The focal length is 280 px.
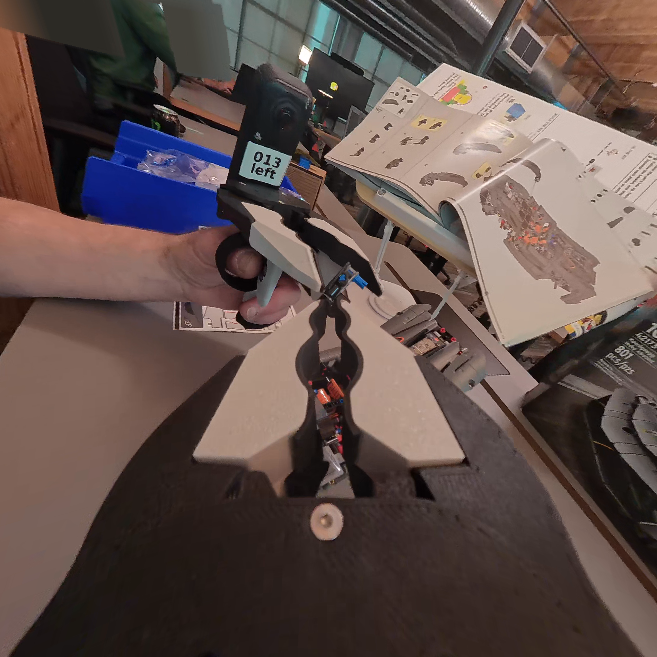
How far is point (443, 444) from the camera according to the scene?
0.067 meters

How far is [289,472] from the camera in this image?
0.074m

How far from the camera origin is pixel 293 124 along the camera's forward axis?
224 millimetres

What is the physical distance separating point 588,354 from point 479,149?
334 millimetres

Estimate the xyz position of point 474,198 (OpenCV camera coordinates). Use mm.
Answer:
(183, -162, 347)

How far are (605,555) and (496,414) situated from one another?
17.6 centimetres

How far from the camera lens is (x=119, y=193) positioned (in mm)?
355

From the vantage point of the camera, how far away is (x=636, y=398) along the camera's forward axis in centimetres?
33.9

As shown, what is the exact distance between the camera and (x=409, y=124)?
0.470m

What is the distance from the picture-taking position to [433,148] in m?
0.428

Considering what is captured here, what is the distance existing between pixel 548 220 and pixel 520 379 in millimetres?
305

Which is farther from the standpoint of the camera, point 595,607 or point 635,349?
point 635,349

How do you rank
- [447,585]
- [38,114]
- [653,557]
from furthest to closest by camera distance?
1. [38,114]
2. [653,557]
3. [447,585]

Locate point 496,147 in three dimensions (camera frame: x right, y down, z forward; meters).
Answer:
(0.249, -0.269, 0.413)

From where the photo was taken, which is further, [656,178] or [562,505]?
[656,178]

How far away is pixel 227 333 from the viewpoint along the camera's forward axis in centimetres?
34.3

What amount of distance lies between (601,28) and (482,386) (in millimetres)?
6373

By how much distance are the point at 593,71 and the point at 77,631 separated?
8.003 metres

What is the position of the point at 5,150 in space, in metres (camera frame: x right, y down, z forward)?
(-0.511, -0.281, 0.445)

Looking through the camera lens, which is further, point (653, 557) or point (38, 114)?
point (38, 114)

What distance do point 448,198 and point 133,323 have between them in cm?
40.0

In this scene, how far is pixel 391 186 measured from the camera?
1.437ft

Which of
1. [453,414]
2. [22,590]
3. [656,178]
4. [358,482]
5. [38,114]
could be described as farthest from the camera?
[38,114]
